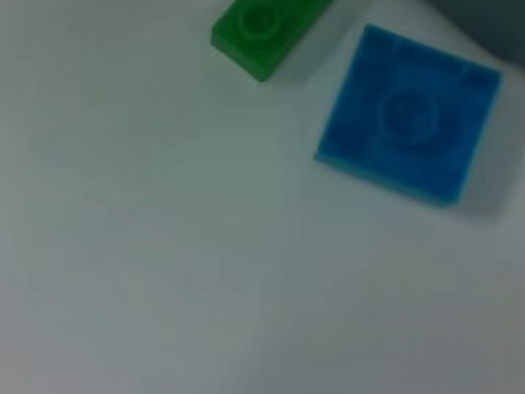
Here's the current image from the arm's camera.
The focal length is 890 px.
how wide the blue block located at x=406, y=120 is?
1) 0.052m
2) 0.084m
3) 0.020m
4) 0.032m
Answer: 4
